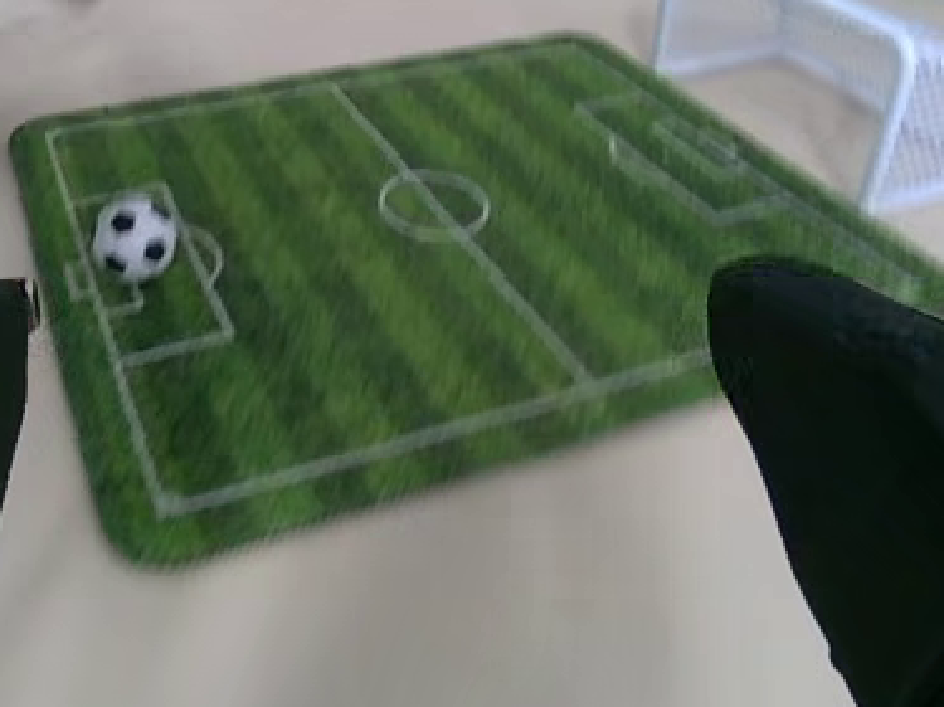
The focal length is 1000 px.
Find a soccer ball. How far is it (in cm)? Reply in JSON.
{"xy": [134, 237], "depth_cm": 26.0}
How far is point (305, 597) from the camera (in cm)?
18.8
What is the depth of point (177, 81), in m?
0.37
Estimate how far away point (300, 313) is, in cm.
25.7
